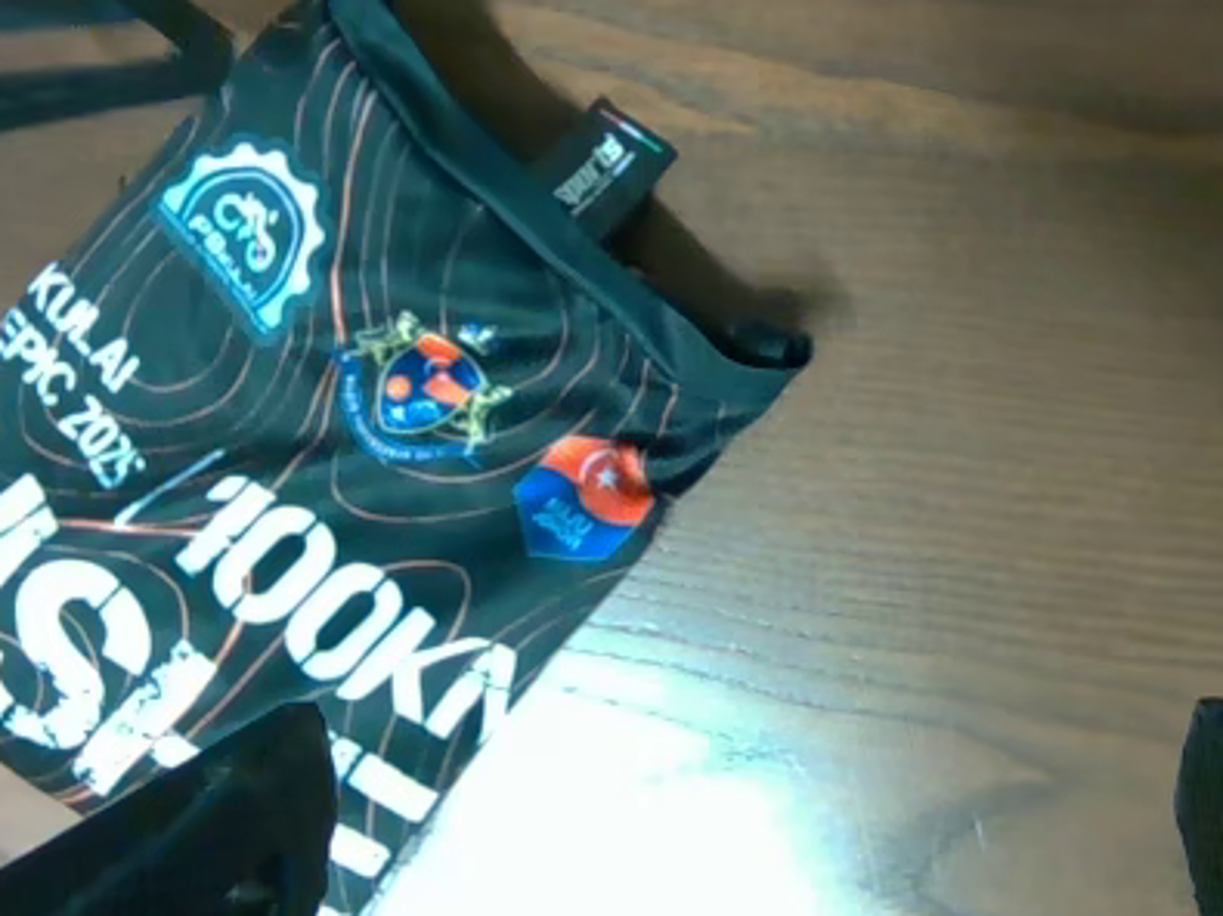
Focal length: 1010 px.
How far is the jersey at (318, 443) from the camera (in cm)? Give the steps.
Actual size ≈ 22.2 cm
Endpoints: (39, 789), (534, 177)
Apparent size = √((534 − 39)² + (789 − 177)²) = 787 px
Distance = focal length × actual size ÷ apparent size = 1010 × 22.2 ÷ 787 = 28.5 cm
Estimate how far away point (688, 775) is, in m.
0.30
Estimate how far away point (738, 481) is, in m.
0.30
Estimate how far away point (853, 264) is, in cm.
29.7
